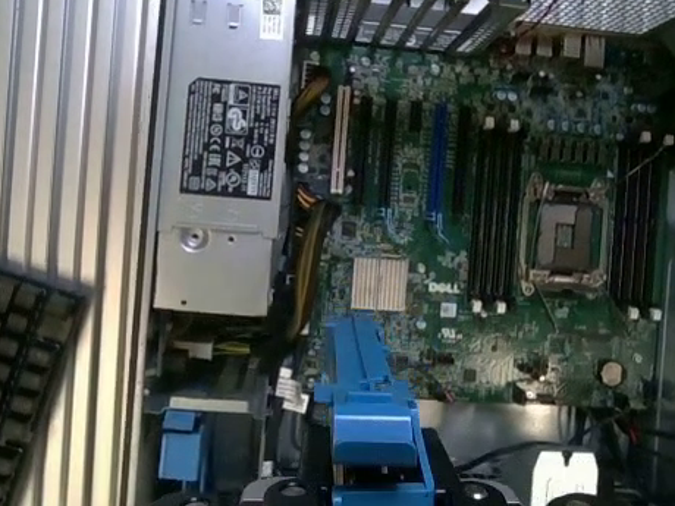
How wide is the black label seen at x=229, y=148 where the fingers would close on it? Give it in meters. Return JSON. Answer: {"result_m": 0.049}
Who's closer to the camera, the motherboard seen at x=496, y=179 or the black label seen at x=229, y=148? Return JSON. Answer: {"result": "black label"}
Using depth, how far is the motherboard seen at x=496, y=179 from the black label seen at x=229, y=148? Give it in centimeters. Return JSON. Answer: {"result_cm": 25.4}
